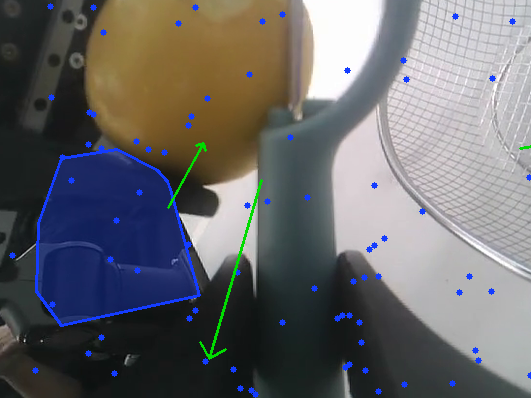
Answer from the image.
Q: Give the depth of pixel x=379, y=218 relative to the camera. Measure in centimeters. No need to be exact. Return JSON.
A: {"value_cm": 39}
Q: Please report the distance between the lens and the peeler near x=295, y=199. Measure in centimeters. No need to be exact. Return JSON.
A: {"value_cm": 10}
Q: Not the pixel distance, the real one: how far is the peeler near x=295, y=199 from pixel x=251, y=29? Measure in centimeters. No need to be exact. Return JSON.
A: {"value_cm": 4}
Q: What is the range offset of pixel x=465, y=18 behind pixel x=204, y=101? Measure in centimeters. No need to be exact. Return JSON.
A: {"value_cm": 22}
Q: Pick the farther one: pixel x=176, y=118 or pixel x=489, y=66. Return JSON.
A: {"value": "pixel x=489, y=66"}
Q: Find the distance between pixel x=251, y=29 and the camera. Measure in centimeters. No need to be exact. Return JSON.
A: {"value_cm": 11}
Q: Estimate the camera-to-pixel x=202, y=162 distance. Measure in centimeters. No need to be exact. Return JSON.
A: {"value_cm": 12}
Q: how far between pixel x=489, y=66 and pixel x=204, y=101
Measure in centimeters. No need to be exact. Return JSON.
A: {"value_cm": 29}
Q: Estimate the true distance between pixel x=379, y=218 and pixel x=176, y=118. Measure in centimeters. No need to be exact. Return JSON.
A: {"value_cm": 30}
